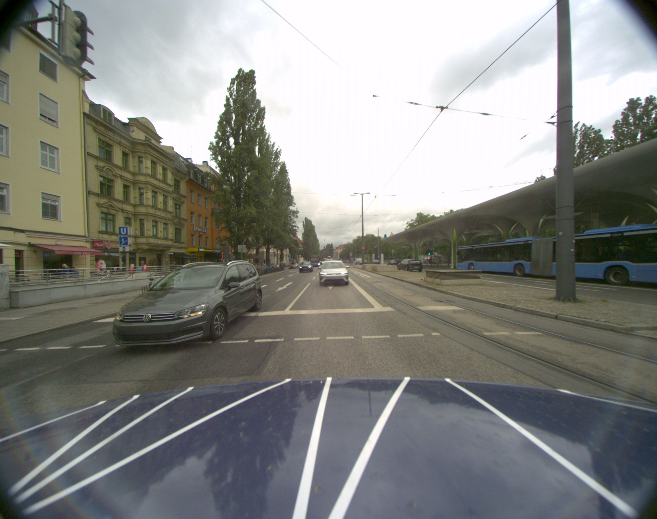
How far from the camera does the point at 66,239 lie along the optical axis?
17.9 meters

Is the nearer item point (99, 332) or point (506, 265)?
point (99, 332)

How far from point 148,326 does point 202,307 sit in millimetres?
857

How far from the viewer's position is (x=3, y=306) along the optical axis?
8304mm

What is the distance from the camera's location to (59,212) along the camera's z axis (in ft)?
57.8

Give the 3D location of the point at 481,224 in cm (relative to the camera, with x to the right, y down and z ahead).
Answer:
(2419, -591, 3669)

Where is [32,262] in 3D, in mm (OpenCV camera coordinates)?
(-20433, 47, 15826)

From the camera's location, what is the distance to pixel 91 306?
9.63 m

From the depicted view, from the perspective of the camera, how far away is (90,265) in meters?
19.6

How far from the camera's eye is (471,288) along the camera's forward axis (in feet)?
37.0

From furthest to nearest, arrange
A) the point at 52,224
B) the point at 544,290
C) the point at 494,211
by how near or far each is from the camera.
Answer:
1. the point at 494,211
2. the point at 52,224
3. the point at 544,290

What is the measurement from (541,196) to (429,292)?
1498 cm

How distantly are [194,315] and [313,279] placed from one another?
51.3 ft

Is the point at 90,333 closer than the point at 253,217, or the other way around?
the point at 90,333

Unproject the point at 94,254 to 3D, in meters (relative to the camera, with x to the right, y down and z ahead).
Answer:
(-18.73, -0.59, 18.39)

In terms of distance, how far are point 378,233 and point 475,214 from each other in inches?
2095

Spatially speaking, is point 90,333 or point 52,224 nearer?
point 90,333

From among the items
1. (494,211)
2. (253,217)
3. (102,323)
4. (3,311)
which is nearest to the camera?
(102,323)

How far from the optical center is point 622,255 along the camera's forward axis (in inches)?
496

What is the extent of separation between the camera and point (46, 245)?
16652 mm

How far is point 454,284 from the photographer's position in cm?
1142

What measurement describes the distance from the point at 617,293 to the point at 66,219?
113 ft

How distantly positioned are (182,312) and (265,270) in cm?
2577
